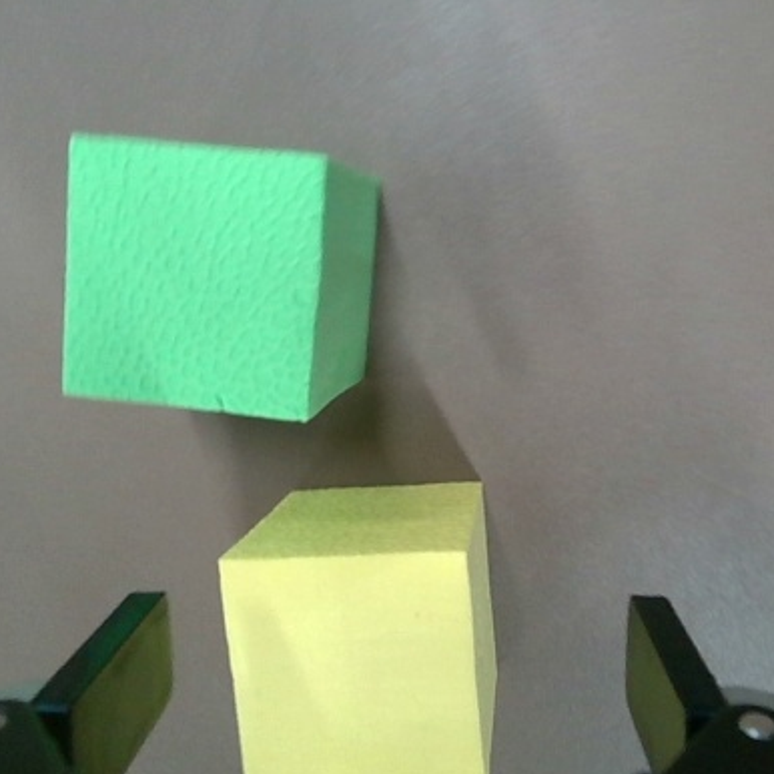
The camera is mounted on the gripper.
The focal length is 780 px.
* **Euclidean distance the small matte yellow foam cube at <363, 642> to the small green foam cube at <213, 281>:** 9 centimetres
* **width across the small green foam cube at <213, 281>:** 8 centimetres
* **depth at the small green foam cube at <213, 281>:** 18 centimetres
